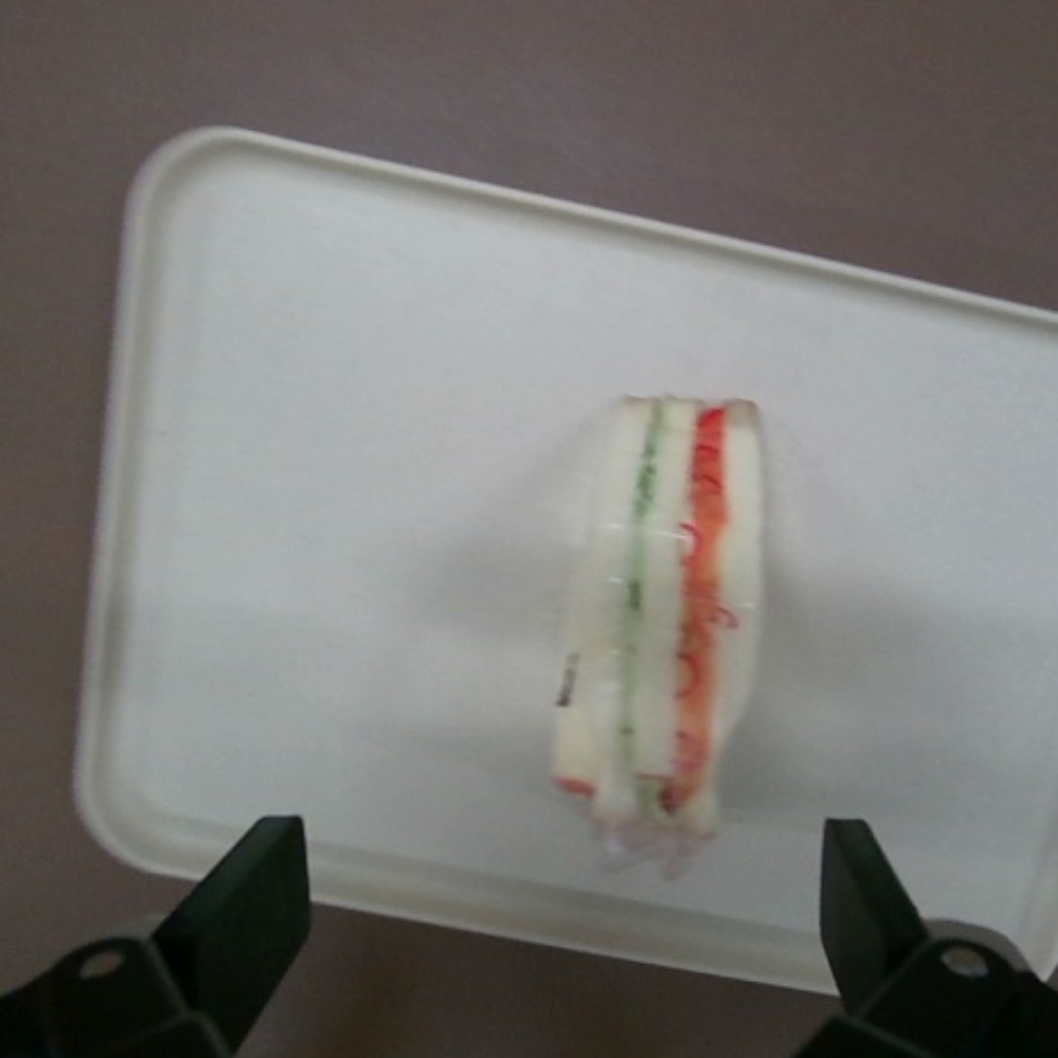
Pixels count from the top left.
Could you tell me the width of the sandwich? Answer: 58 mm
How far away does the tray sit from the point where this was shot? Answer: 305 mm
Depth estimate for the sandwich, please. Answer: 254 mm
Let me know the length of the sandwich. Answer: 147 mm
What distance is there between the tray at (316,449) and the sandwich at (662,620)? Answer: 142 mm
